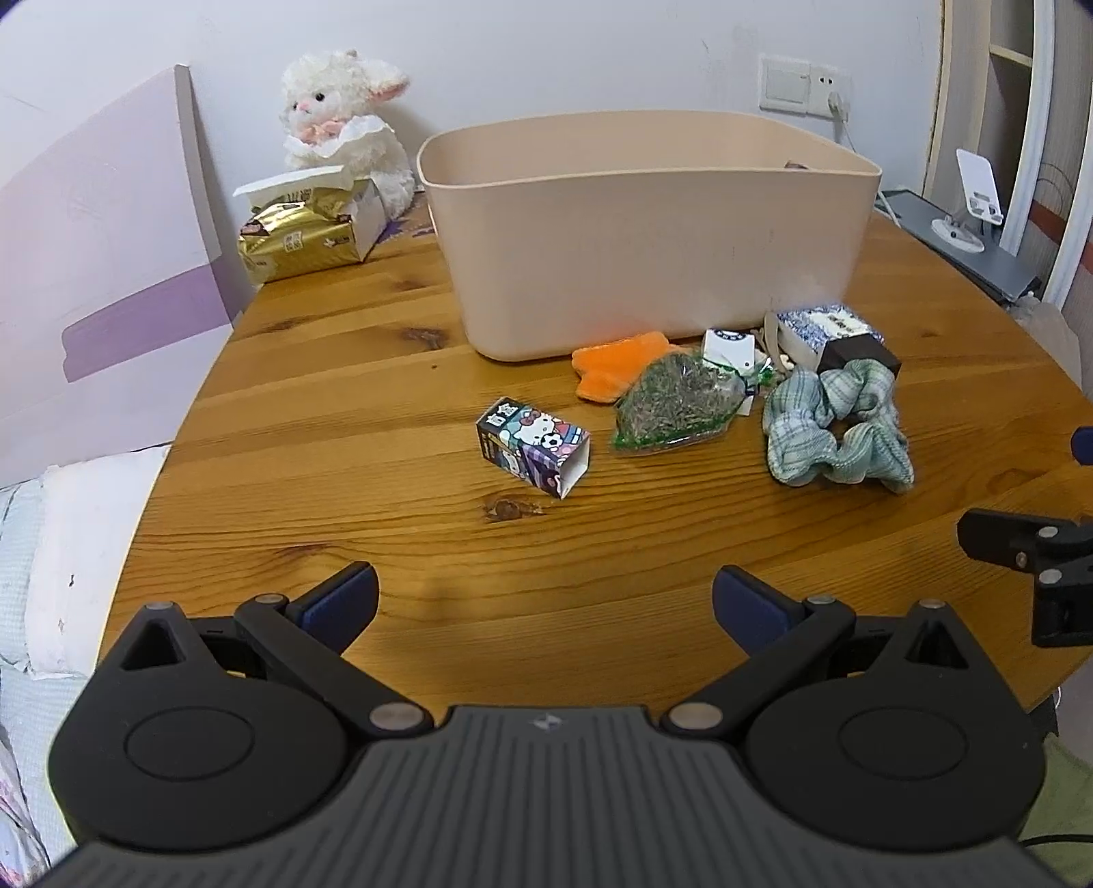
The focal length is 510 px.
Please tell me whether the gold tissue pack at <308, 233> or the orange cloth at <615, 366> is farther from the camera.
The gold tissue pack.
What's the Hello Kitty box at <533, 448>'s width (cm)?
3.3 cm.
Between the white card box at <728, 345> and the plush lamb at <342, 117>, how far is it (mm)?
467 mm.
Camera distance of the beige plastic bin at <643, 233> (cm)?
23.4 cm.
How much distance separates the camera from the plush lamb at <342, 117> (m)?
0.433 m.
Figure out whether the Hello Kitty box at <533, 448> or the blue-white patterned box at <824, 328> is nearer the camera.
The Hello Kitty box.
